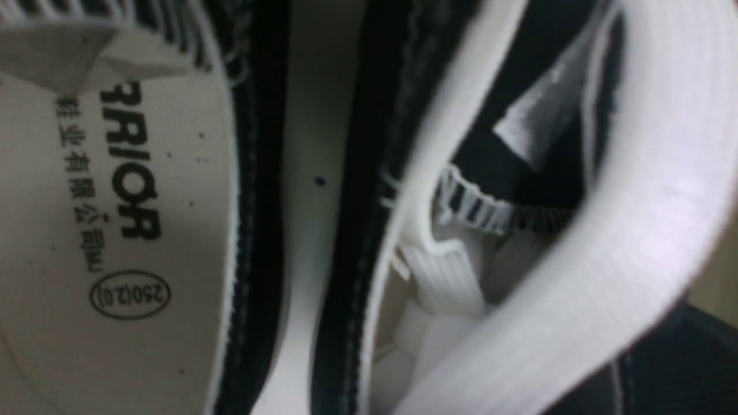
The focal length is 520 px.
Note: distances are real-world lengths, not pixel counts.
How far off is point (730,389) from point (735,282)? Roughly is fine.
0.07 metres.
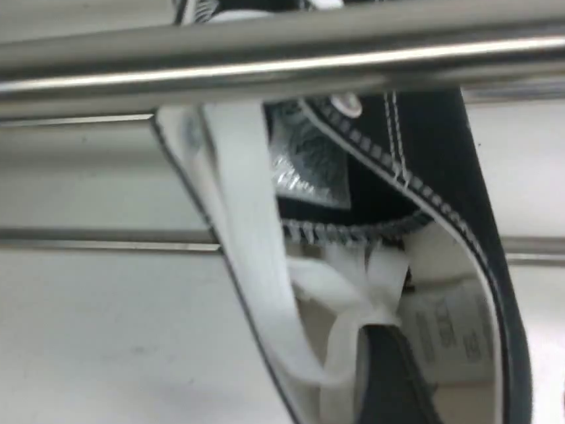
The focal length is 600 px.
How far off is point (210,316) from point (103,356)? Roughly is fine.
0.07 metres.
